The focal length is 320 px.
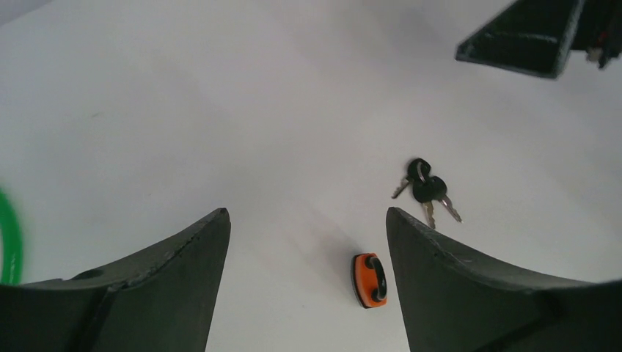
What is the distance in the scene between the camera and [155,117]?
0.338 m

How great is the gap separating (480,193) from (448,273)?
280mm

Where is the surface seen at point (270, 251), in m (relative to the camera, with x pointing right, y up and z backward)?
(-0.040, -0.071, -0.297)

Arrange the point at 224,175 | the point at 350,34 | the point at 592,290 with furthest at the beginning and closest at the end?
1. the point at 350,34
2. the point at 224,175
3. the point at 592,290

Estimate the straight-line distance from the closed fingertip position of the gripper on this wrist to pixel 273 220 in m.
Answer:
0.164

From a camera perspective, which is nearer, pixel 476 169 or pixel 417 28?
pixel 476 169

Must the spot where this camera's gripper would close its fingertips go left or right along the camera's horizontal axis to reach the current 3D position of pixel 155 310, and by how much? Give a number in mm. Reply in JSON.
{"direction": "left", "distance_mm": 37}

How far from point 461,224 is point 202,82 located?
1.038 ft

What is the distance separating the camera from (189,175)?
31.8 centimetres

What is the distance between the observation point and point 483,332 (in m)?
0.067

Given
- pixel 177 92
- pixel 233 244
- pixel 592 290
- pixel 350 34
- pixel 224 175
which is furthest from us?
pixel 350 34

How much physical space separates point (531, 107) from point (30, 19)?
0.601m

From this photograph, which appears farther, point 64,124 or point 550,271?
point 64,124

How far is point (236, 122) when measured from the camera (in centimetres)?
34.0

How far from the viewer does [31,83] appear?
344mm

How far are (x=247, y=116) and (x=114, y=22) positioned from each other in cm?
21.1

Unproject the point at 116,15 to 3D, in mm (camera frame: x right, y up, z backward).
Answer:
(-240, 197, -381)

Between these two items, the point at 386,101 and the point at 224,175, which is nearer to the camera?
the point at 224,175

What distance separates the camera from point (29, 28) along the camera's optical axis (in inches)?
14.50

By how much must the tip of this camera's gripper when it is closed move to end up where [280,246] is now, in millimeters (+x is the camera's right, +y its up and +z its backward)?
(-28, -48, -150)

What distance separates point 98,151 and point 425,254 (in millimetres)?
343

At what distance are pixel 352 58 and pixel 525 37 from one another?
0.194 m

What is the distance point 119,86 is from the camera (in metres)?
0.349

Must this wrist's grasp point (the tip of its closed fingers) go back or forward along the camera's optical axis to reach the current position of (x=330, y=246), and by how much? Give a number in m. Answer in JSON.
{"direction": "forward", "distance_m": 0.152}

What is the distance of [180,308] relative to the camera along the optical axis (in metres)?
0.093

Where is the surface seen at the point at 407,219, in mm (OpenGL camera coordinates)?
(37, -17, -123)

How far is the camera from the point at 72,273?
283 mm
